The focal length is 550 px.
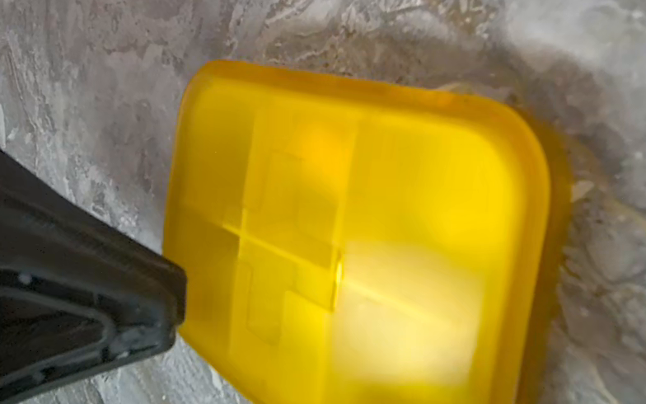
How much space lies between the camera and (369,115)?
103 millimetres

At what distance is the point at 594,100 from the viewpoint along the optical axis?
9.5cm

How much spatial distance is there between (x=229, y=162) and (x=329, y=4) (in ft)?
0.145

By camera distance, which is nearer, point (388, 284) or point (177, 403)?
point (388, 284)

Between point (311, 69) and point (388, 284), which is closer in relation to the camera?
point (388, 284)

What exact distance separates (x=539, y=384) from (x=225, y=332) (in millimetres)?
69

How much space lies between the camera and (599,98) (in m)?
0.095

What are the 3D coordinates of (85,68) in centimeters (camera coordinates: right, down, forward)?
(-10.0, -5.3, 22.7)

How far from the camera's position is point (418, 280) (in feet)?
0.322

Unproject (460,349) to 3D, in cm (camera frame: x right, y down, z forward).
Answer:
(2.2, 2.2, 9.3)

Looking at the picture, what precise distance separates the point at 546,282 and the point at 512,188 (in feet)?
0.066

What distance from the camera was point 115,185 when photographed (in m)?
0.214

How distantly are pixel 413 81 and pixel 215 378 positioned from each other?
106mm

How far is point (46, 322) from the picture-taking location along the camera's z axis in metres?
0.131

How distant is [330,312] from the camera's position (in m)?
0.113

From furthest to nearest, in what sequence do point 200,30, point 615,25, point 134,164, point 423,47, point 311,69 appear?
point 134,164, point 200,30, point 311,69, point 423,47, point 615,25

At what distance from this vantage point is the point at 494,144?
0.284ft

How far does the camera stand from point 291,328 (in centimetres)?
12.0

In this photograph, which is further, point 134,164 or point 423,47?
point 134,164

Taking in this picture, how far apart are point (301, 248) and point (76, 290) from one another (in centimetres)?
5.2

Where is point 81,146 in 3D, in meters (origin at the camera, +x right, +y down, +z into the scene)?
(-0.103, -0.023, 0.233)

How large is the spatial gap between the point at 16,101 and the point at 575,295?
28.2 centimetres

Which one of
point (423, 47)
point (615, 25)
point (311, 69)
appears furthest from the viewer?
point (311, 69)
